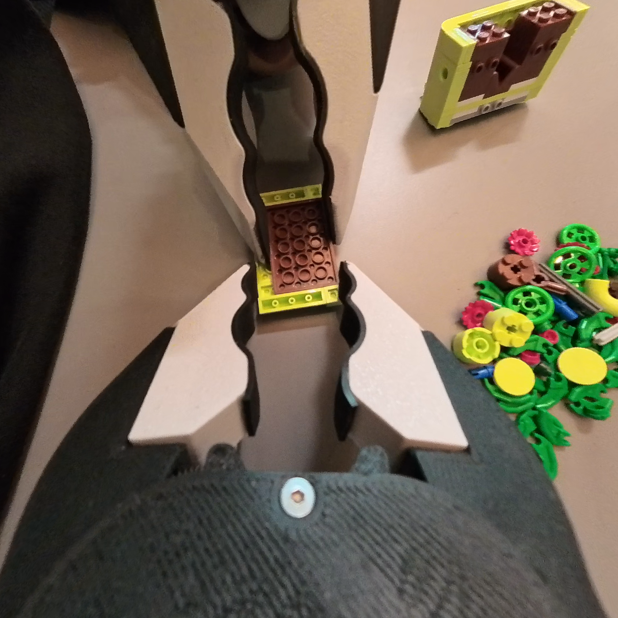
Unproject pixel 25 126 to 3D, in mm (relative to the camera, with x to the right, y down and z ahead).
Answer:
(-143, -92, 138)

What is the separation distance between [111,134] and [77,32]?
9.5 cm

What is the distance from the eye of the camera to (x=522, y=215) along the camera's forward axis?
0.530 ft

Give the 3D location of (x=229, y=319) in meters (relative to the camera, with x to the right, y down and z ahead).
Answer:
(-0.026, 0.003, 0.095)

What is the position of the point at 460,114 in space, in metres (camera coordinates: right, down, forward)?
(0.085, -0.110, 0.164)

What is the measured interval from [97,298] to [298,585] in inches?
6.31

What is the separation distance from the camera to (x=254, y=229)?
5.13 inches

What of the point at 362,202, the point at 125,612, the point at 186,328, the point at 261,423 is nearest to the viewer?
the point at 125,612

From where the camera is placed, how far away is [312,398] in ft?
0.464

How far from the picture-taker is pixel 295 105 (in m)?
0.178

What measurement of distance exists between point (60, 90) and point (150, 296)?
5.18 inches

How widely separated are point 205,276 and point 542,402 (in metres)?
0.170

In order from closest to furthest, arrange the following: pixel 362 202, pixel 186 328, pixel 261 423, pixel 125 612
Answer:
pixel 125 612 → pixel 186 328 → pixel 261 423 → pixel 362 202

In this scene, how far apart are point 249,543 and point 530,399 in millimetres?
140

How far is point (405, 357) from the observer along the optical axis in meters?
0.084

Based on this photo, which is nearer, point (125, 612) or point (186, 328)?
point (125, 612)

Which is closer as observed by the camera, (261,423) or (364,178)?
(261,423)

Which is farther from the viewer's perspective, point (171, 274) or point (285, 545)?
point (171, 274)

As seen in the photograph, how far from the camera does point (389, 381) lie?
7.7cm

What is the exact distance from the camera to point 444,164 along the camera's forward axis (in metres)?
0.169

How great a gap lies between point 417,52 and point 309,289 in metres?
0.179

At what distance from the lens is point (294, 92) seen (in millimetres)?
179

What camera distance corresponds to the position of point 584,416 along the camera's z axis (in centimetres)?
14.0
